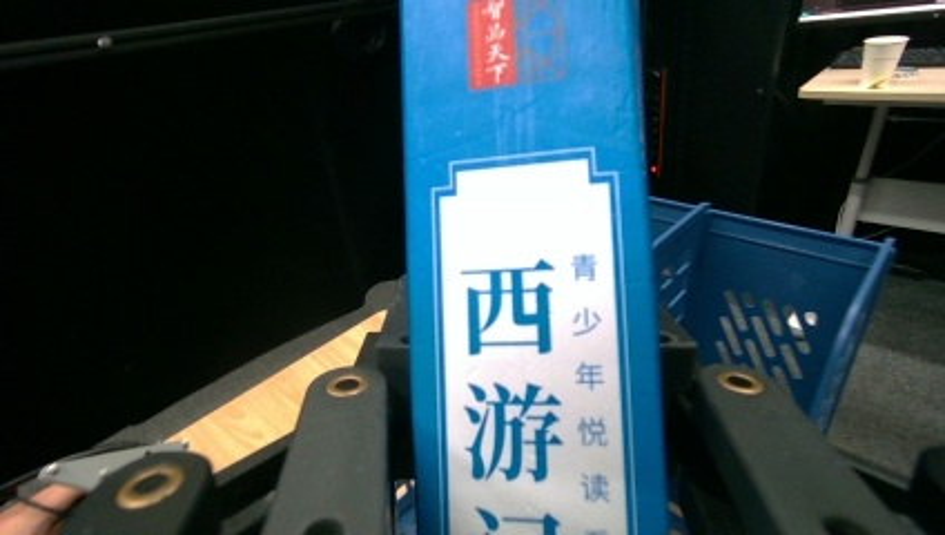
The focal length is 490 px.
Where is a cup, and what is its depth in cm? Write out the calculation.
Location: (885, 54)
Opposite edges: (884, 36), (884, 85)
Size in pixels = 85 − 36 = 49 px
Real size ≈ 10.8 cm
Distance = focal length × real size ÷ size in pixels = 490 × 10.8 ÷ 49 = 108.0 cm
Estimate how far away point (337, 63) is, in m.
1.357
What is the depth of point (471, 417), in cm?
6.9
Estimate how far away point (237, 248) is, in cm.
130.1
